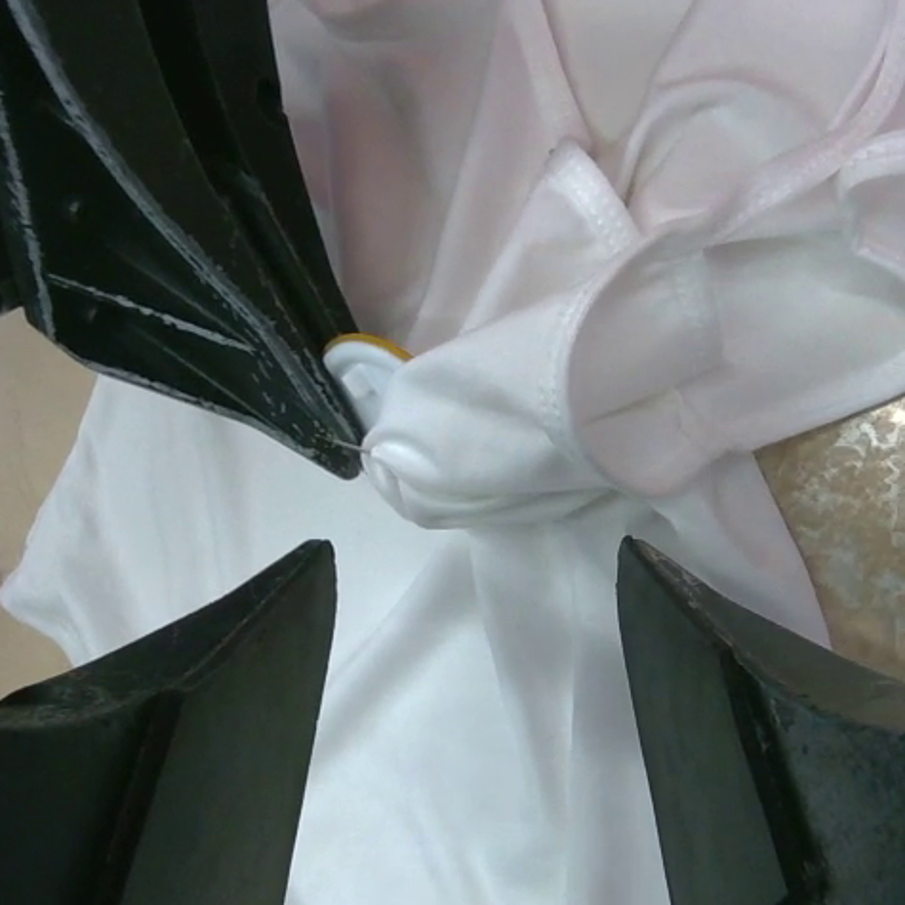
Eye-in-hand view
What distance along the pointing axis separates the jaws from the fabric at pixel (658,233)? No need to be exact.
Answer:
approx. 4 centimetres
how far left or right do the fingers have to go to be in line with the fabric at pixel (658,233)
No need to be exact.
Answer:
right by 3 centimetres
